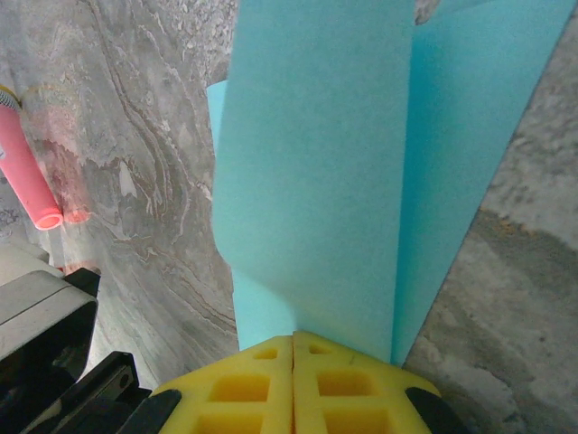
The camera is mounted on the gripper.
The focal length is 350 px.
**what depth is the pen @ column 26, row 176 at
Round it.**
~31 centimetres

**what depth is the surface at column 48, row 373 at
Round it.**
~11 centimetres

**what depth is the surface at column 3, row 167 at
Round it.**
~31 centimetres

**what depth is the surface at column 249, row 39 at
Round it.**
~8 centimetres

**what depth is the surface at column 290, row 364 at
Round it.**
~7 centimetres

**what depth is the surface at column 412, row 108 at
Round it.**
~6 centimetres

